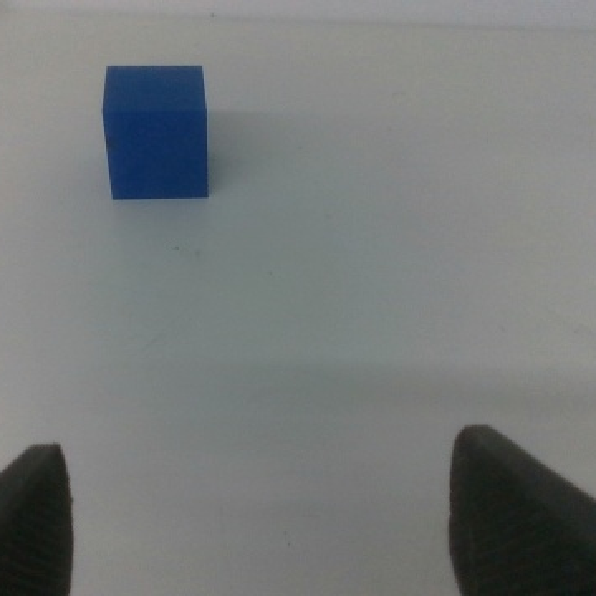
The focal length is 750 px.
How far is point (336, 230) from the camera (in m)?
0.374
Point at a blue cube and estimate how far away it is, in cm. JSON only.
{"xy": [153, 93], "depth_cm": 37.4}
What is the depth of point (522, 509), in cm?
9.2
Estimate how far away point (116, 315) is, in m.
0.322
